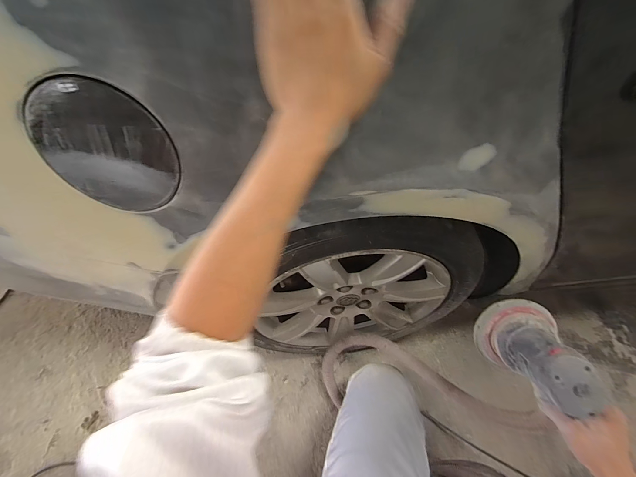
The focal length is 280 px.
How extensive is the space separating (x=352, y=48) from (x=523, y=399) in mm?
1163

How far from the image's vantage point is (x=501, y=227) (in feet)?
1.512

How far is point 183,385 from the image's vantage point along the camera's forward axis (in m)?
0.200

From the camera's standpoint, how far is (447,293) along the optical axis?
28.08 inches

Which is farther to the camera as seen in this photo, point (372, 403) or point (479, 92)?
point (372, 403)

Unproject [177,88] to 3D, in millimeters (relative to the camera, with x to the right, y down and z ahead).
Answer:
(-142, -152, 286)

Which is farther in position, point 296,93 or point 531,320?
point 531,320

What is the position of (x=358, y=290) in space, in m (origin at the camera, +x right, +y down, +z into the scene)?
(0.101, 0.129, 0.706)

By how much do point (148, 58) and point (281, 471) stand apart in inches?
37.92

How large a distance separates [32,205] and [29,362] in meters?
0.870

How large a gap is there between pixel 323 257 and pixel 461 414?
0.756 m

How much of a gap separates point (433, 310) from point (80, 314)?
118.4 cm

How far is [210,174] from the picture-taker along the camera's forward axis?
34.0cm

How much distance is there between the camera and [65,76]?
28.2 centimetres

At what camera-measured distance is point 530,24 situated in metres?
0.271

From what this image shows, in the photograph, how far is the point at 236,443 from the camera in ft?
0.603

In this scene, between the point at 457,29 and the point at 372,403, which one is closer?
the point at 457,29

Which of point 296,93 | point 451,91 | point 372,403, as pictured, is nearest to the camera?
point 296,93

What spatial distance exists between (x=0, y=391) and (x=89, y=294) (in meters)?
0.641

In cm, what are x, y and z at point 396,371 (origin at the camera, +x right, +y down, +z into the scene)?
(21.6, 36.4, 77.9)

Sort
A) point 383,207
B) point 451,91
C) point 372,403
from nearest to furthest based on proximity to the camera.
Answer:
point 451,91
point 383,207
point 372,403

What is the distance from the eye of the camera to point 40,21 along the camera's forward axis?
0.252 m

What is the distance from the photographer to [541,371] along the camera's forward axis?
0.433m
